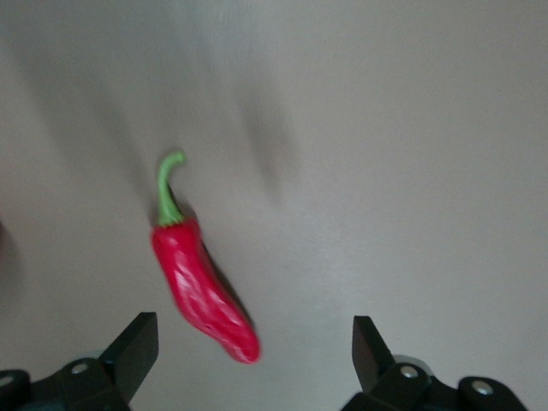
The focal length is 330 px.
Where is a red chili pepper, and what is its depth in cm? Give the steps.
Pixel: (204, 303)
Opposite edges: (158, 175), (230, 355)
Size in the image = √((230 − 158)² + (355 − 175)²) = 194 px
Real size ≈ 14.4 cm
Depth = focal length × real size / size in the image = 330 × 14.4 / 194 = 24.5 cm
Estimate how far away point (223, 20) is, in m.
0.22
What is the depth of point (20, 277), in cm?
24.4
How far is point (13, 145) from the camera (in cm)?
22.2
